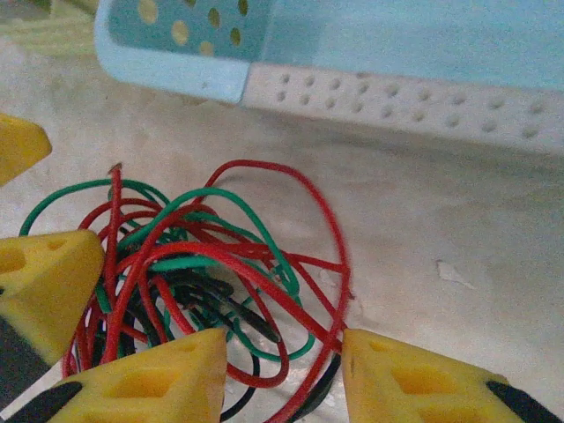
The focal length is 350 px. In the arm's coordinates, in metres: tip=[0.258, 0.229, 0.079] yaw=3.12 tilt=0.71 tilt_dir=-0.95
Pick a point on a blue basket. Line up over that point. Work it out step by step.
Blue basket: at (153, 43)
Spot straight below the gripper: (354, 307)
Gap right in the image ≈ -0.052 m
Gap up in the image ≈ 0.102 m
Image right, in the arm's axes = (cos(yaw), sin(yaw)) = (cos(3.12), sin(3.12)) = (-1.000, 0.022)
Image up, in the arm's axes = (-sin(yaw), cos(yaw)) = (-0.022, -1.000)
Move = gap right · image right + gap up · image up = -0.052 · (-1.000, 0.022) + 0.102 · (-0.022, -1.000) = (0.050, -0.103) m
New position = tip + move = (0.258, 0.229) + (0.050, -0.103) = (0.308, 0.126) m
Length of the move = √(0.050² + (-0.103)²) = 0.114 m
Lined up to begin with (within 0.02 m)? 0.114 ≥ 0.02, so no
